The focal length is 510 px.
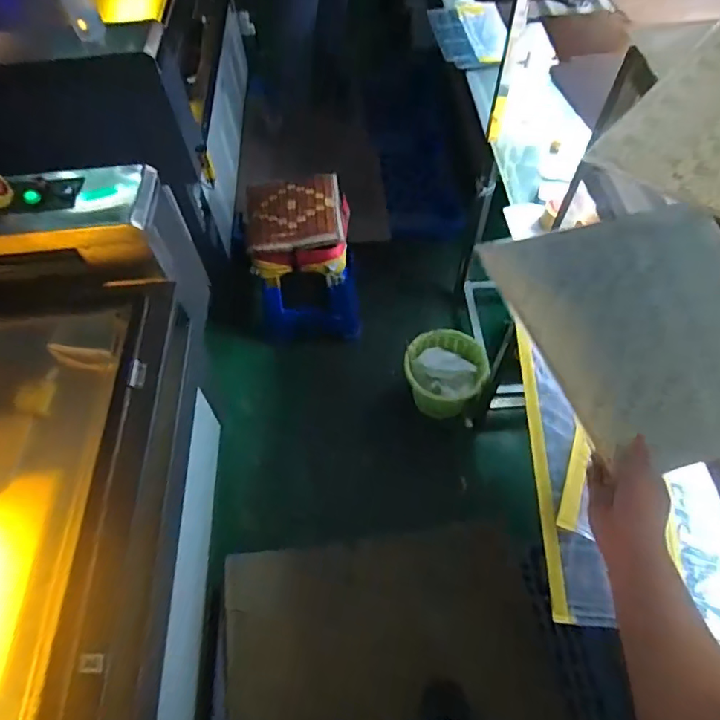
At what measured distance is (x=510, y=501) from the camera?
5.027ft

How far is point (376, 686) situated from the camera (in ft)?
4.49

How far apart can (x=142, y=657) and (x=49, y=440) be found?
399 millimetres

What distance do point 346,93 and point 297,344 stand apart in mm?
1070

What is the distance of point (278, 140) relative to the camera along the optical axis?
2102mm

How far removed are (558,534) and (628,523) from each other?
366 mm

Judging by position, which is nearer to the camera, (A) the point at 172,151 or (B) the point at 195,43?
(A) the point at 172,151

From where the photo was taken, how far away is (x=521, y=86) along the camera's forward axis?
134.7 cm

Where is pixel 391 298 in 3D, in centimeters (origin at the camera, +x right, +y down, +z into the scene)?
(13.8, -28.1, 228.3)

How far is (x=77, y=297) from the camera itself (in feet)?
4.32

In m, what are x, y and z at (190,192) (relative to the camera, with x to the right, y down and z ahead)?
(-0.513, -0.507, 1.493)

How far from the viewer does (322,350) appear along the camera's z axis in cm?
187.0

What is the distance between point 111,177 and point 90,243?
0.23 m

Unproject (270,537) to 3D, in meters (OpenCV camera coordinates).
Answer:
(-0.259, 0.505, 1.474)

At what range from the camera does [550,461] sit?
909 mm

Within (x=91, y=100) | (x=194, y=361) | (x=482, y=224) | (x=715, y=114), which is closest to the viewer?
(x=715, y=114)

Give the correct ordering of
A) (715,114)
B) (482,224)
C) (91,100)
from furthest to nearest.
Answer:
1. (482,224)
2. (91,100)
3. (715,114)

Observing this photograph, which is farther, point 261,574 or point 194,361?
point 261,574

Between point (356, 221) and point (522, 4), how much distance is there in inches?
39.30

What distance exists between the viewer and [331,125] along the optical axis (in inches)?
79.07

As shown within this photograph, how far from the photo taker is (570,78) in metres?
1.01

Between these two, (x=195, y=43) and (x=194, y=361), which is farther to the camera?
(x=195, y=43)

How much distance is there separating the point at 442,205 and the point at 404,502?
4.107ft
